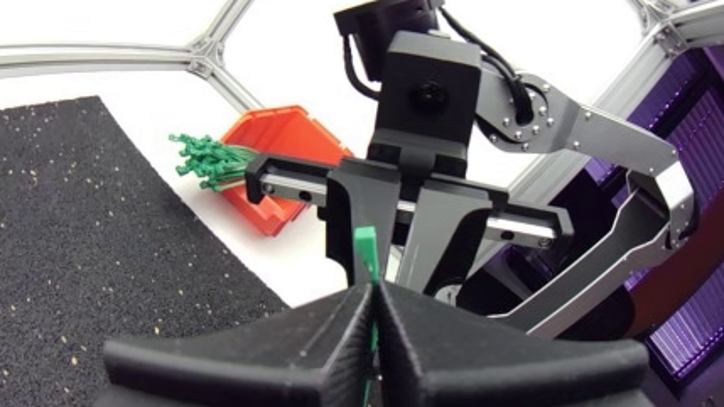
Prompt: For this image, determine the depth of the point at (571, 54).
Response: 63.7 cm

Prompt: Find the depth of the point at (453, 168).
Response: 17.4 cm

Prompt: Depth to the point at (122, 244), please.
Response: 33.8 cm

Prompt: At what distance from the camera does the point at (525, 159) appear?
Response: 71.7 cm

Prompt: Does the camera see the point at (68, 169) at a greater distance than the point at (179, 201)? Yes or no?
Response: No

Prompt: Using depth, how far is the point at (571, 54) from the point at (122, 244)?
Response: 80.0 cm

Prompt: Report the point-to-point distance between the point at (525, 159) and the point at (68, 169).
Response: 76.4 cm

